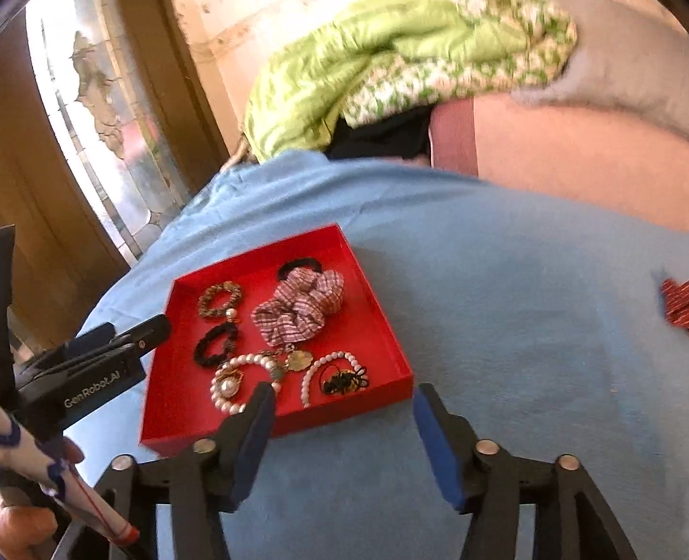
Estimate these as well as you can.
Report the depth value at the spot at pixel (187,431). (Unit: m) Format: JSON
Answer:
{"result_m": 0.216}
Is the spot at pixel (305,78) or is the spot at pixel (282,329) the farther one from the camera? Format: JSON
Answer:
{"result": "spot at pixel (305,78)"}
Which is farther out, the spot at pixel (360,192) or the spot at pixel (238,467)? Format: JSON
Answer:
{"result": "spot at pixel (360,192)"}
How far is the spot at pixel (190,479) from me, looking through this camera (m)? Format: JSON
Answer:
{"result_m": 0.053}
If I'm looking through this camera, how far away is the spot at pixel (141,311) (m)? Format: JSON
Answer:
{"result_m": 0.380}
